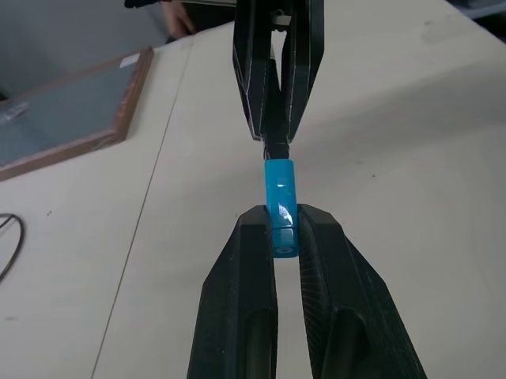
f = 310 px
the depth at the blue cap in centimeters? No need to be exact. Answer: 10 cm
